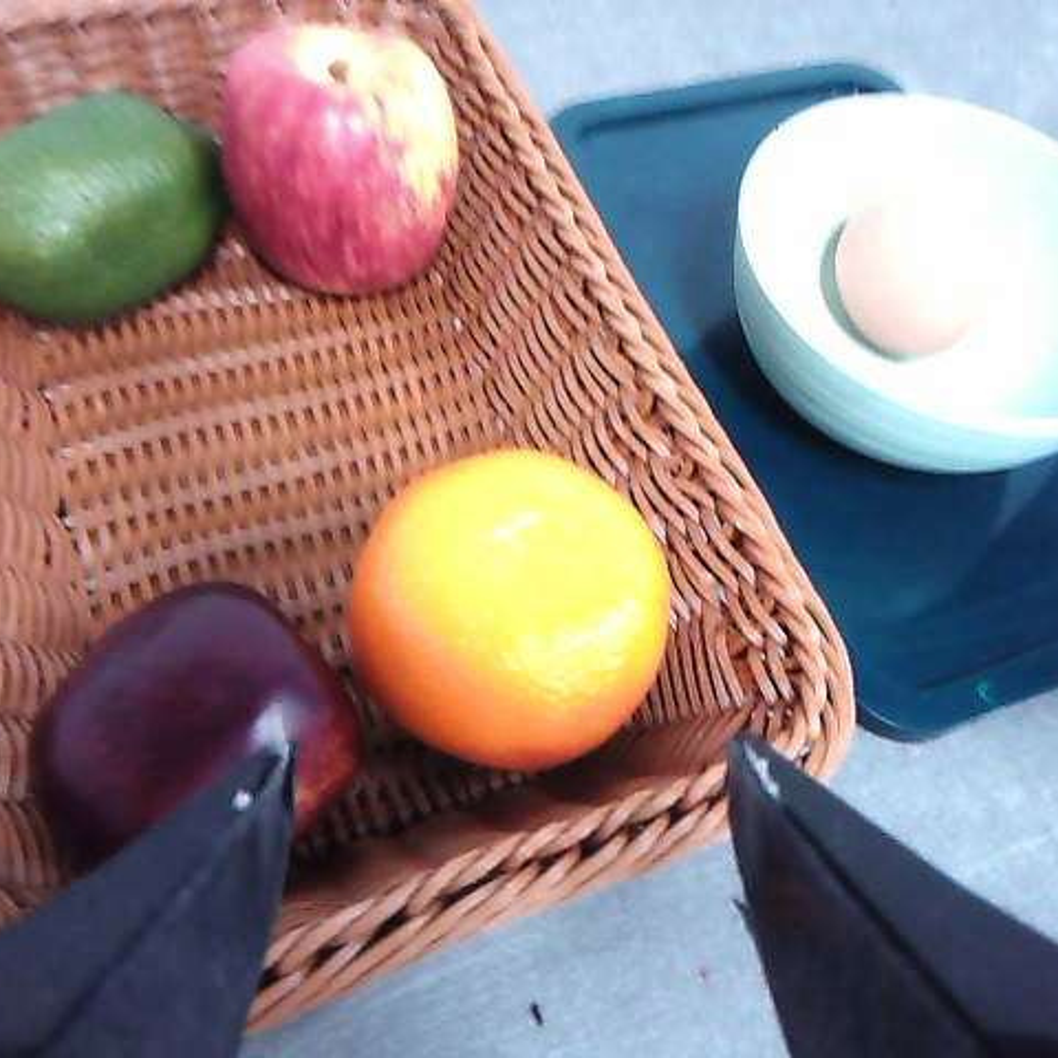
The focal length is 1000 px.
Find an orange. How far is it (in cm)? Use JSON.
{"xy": [510, 609], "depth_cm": 21.6}
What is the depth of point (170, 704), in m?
0.198
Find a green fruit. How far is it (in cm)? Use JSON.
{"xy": [84, 203], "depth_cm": 27.5}
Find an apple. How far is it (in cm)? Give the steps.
Location: (340, 148)
Edge pixels: (223, 158), (459, 158)
Size in the image = 459 - 223 = 236 px
Actual size ≈ 6.8 cm
Depth = focal length · actual size / size in the image = 1000 · 6.8 / 236 = 28.8 cm
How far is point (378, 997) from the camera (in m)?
0.239
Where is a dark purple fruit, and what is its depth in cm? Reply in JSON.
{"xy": [188, 708], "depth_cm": 19.8}
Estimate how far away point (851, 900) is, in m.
0.089
